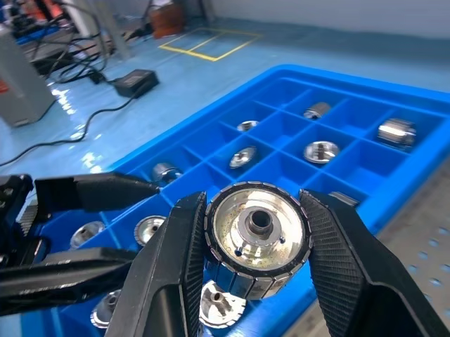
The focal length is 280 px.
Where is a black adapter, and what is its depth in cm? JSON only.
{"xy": [139, 81], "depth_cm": 55.5}
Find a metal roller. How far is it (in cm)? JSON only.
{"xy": [256, 227], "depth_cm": 8.8}
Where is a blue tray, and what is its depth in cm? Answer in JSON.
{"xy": [378, 175], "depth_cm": 25.2}
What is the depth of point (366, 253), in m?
0.066
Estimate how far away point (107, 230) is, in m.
0.244
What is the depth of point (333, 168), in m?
0.247
